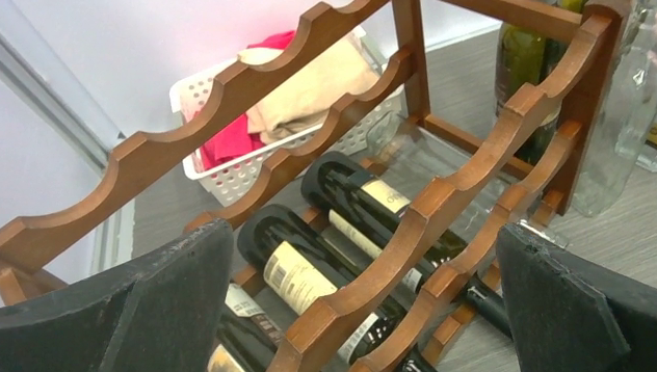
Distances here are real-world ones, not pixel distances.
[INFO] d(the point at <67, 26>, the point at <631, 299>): 0.720 metres
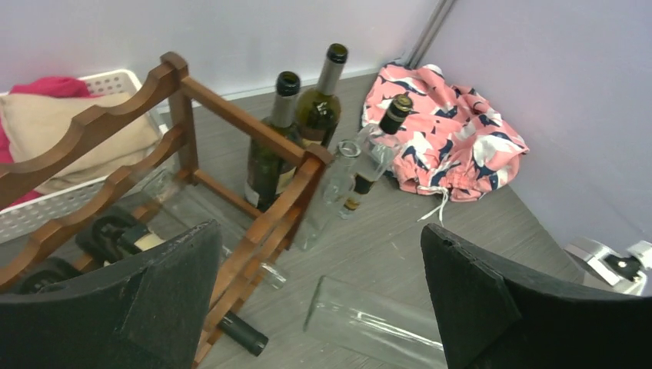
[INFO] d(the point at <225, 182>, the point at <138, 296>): 0.554 metres
